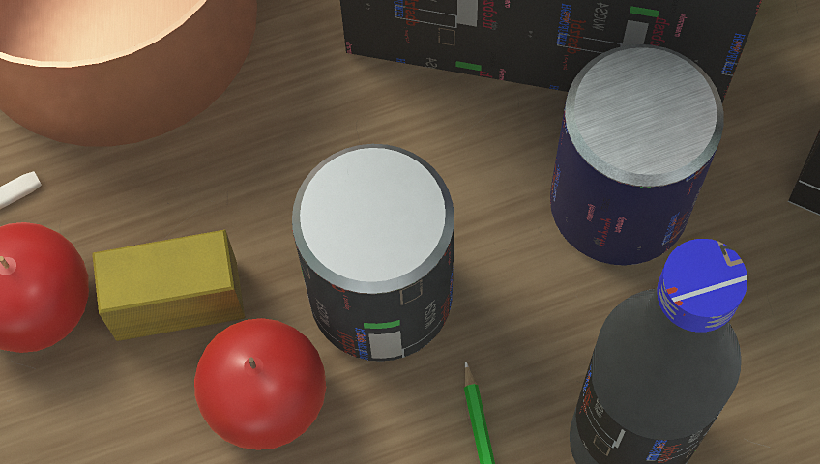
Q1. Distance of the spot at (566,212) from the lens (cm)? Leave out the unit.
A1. 76.0

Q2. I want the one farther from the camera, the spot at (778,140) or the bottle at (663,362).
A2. spot at (778,140)

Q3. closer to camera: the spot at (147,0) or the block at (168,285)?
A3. block at (168,285)

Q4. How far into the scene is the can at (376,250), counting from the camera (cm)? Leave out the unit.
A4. 67.3

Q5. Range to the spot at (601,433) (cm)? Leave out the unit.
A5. 66.6

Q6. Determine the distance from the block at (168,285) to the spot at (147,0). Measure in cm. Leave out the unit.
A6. 19.4

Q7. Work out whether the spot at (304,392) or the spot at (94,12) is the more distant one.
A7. spot at (94,12)

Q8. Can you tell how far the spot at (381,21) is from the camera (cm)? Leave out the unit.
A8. 79.5

